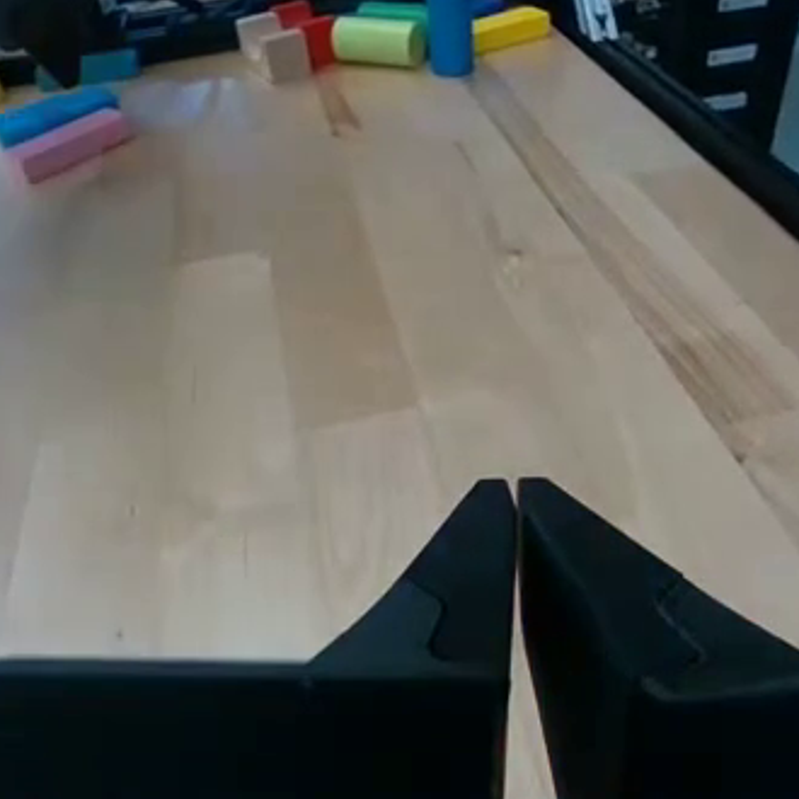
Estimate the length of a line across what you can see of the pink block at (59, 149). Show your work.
True size ≈ 6.7 cm
Edges: (19, 167), (123, 121)
Size in pixels = sqrt((123 - 19)^2 + (167 - 121)^2) = 114 px
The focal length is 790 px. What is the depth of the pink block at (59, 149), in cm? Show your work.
Distance = focal length * true size / size in pixels = 790 * 6.7 / 114 = 46.4 cm
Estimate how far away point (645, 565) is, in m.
0.077
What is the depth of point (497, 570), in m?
0.076
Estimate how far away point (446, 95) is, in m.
0.492
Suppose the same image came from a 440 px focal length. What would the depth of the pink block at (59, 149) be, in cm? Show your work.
Distance = focal length * true size / size in pixels = 440 * 6.7 / 114 = 25.9 cm
